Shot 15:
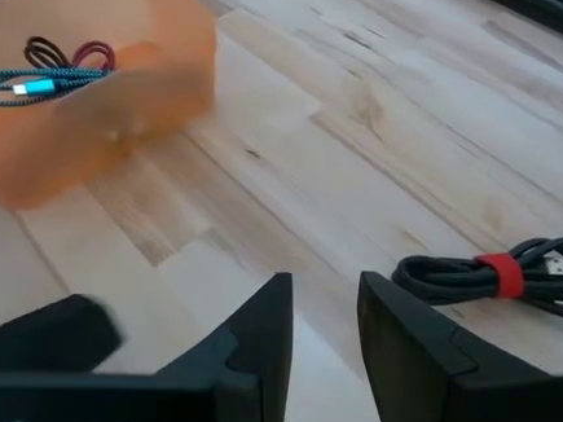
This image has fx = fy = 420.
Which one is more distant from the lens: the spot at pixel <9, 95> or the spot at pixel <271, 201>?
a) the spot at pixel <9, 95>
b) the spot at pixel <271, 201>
a)

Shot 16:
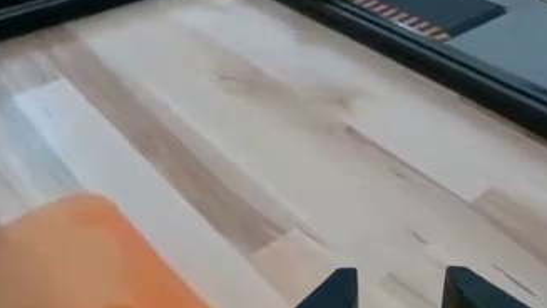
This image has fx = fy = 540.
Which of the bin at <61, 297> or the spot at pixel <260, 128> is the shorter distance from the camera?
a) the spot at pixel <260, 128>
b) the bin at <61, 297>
b)

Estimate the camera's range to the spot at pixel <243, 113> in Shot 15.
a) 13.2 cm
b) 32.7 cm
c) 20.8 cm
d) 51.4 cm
b)

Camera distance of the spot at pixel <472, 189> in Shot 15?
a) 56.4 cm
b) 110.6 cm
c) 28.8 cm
c)

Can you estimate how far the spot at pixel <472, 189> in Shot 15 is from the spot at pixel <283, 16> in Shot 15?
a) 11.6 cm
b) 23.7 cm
b)

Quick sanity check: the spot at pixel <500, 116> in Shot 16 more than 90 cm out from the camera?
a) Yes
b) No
b)

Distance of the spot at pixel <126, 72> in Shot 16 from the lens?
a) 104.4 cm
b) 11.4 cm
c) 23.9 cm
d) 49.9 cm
d)

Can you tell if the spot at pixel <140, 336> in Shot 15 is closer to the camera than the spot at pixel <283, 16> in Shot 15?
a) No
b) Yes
b)

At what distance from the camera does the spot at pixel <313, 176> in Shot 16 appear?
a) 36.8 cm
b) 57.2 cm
a)

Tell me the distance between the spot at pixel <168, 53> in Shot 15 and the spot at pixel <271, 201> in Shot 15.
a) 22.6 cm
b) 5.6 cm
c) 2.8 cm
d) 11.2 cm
d)

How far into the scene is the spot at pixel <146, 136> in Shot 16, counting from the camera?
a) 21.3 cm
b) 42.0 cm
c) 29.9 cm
b)

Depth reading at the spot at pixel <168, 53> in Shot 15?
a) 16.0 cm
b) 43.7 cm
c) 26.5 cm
c)

